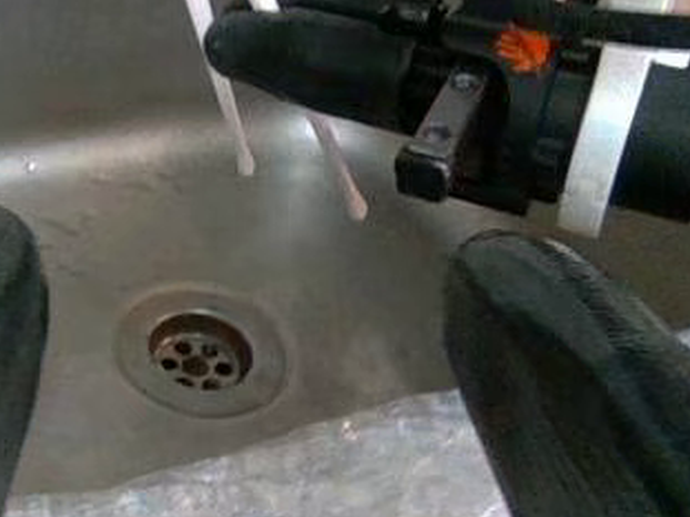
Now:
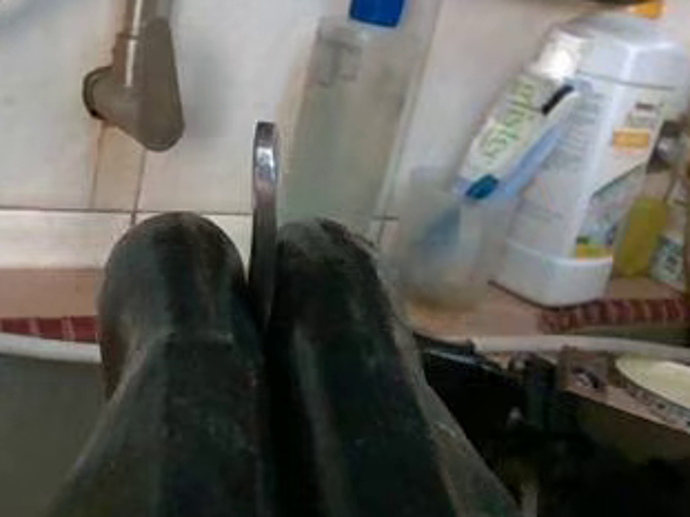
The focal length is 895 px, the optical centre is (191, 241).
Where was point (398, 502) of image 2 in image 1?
on the gripper
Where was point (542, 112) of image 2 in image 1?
out of view
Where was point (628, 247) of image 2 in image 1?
out of view
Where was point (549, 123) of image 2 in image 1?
out of view
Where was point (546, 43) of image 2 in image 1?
out of view
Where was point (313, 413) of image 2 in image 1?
on the gripper
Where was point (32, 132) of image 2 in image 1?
out of view
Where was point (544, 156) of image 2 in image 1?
out of view
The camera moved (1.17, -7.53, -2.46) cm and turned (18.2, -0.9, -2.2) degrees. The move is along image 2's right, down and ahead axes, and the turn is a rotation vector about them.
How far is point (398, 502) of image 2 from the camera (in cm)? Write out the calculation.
Match in image 1: it moves with the camera, so can't triangulate
Depth by eye: about 6.0 cm
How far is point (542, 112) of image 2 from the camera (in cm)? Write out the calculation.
Match in image 1: out of view, so can't triangulate
Depth by eye: about 56.9 cm
